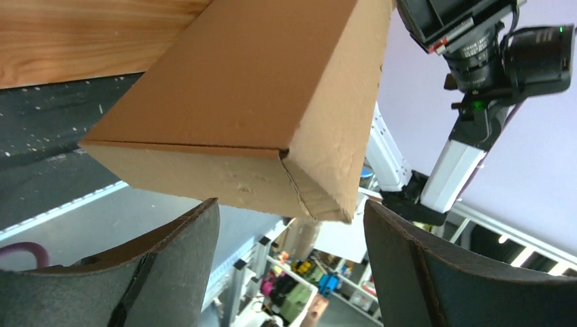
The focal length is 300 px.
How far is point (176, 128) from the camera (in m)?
0.163
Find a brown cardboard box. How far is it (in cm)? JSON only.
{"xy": [237, 126], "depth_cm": 14.6}
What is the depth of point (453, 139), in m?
0.436
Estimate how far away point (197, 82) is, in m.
0.192
